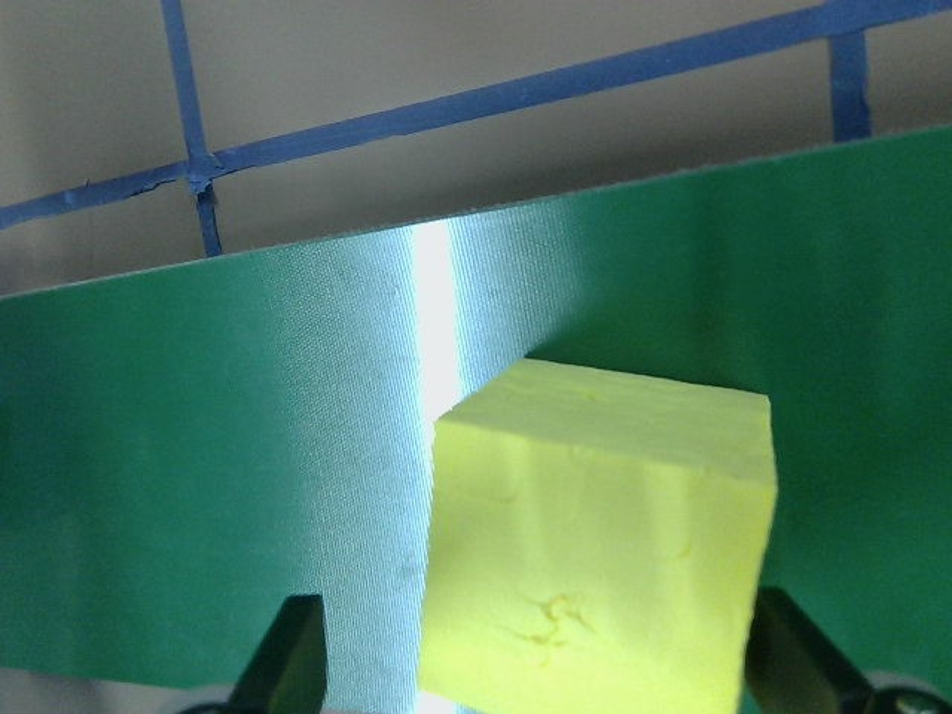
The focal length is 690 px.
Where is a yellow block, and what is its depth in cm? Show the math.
Pixel: (603, 499)
Edge pixels: (430, 531), (762, 554)
Span in pixels = sqrt((762 - 430)^2 + (554 - 531)^2) = 333 px
True span ≈ 6.2 cm
Distance from the camera = focal length * true span / span in pixels = 690 * 6.2 / 333 = 12.8 cm
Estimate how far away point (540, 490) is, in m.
0.129
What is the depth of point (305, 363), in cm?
20.8
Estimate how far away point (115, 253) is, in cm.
31.3
